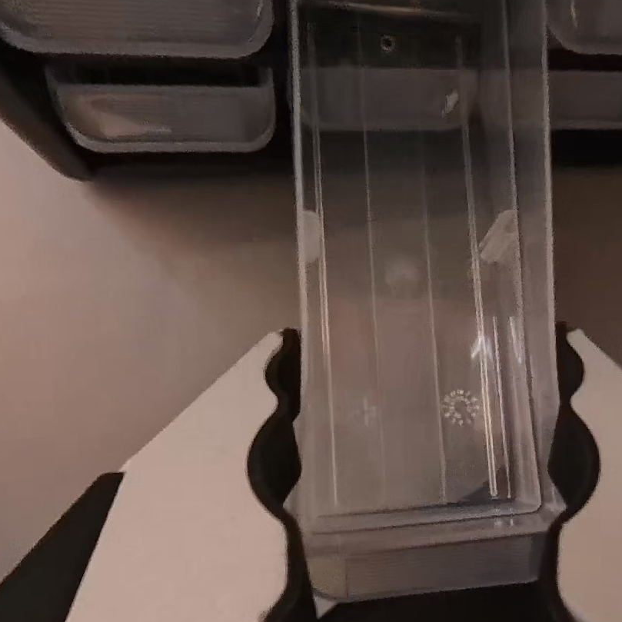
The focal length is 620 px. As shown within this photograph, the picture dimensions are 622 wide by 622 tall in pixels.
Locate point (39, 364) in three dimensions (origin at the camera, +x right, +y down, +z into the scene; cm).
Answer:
(-8.8, 2.1, 23.1)

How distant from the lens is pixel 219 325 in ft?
0.771

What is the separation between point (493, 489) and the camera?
0.156m

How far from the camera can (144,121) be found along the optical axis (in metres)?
0.186

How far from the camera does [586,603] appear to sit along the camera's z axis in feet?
0.205

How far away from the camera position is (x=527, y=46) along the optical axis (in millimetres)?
142

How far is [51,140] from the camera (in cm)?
19.3

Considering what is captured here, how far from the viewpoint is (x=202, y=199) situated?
0.240m

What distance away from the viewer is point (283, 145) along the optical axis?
217 mm

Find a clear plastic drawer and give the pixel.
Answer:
(420, 265)

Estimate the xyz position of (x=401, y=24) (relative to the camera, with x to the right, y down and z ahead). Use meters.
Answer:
(0.024, -0.067, 0.157)
